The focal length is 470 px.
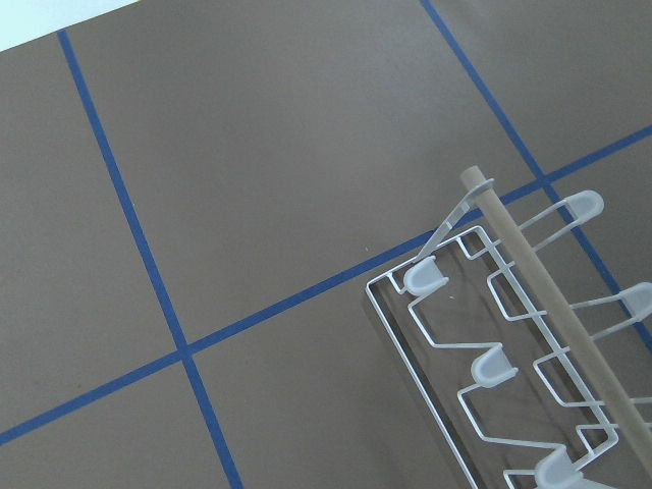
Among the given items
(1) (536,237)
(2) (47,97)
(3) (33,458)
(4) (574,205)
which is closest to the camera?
(4) (574,205)

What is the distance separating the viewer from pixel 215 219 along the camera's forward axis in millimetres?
482

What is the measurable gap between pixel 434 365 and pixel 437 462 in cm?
8.4

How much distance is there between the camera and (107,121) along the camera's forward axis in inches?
20.14

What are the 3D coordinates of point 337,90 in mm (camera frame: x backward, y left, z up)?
(-527, -13, 174)

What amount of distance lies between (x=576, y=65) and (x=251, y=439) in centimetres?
53.3

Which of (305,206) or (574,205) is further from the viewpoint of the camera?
(305,206)

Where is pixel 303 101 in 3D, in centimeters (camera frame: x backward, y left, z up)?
(-52.3, 2.5, 16.0)

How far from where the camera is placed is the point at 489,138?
1.683 ft

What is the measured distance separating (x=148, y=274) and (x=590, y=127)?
494mm

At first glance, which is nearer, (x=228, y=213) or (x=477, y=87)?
(x=228, y=213)

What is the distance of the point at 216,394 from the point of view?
434 mm

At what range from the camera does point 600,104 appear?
52.7cm

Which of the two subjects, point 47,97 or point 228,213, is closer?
point 228,213

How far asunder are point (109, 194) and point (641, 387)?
0.55 m

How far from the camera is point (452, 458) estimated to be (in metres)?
0.42

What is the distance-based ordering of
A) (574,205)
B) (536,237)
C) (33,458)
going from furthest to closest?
(536,237), (33,458), (574,205)

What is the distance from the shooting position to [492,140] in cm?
51.3

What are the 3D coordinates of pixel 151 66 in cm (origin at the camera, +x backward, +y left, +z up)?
(-53.2, 19.7, 20.2)

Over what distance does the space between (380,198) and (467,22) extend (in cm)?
24.7

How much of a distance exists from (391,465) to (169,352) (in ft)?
0.74

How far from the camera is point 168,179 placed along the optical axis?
1.620 feet

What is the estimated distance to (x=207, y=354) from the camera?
444 mm
